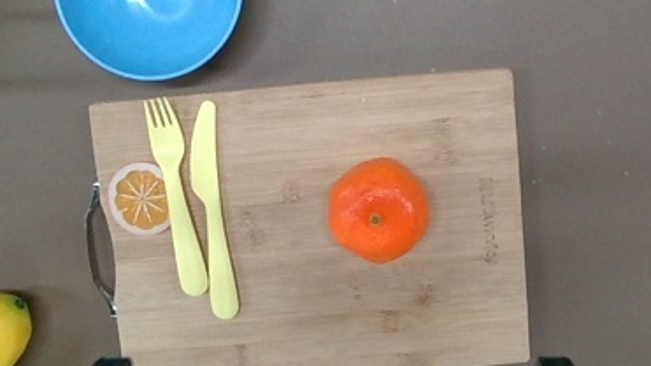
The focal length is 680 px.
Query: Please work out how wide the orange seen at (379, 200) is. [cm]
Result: 7.1 centimeters
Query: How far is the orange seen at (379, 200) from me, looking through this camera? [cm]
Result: 47.6 centimeters
